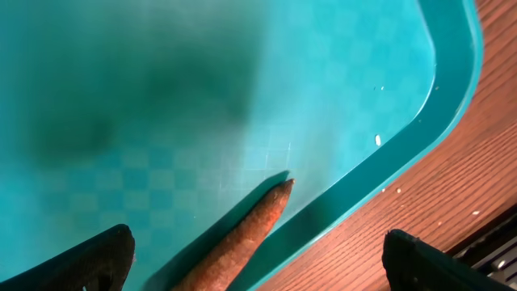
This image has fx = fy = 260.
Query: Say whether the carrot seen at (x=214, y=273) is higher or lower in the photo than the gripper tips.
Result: Lower
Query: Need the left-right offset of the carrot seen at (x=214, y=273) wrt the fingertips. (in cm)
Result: 2.4 cm to the left
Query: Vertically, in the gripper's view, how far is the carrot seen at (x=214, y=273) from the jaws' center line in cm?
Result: 5.5 cm down
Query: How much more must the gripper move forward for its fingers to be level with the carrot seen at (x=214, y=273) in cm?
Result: Approximately 2.8 cm
